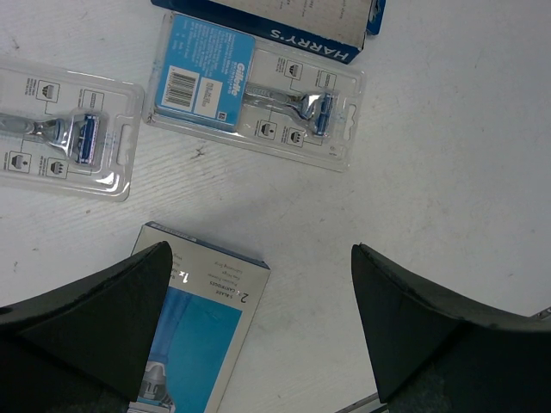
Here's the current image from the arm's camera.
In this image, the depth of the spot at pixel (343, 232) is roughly 0.336 m.
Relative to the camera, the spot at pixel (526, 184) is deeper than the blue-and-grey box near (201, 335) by 0.104 m.
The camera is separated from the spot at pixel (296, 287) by 0.327 m.
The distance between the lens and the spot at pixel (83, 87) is 0.282 m.
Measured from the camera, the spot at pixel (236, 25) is 0.297 m away.
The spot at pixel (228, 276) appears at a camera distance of 0.279 m.
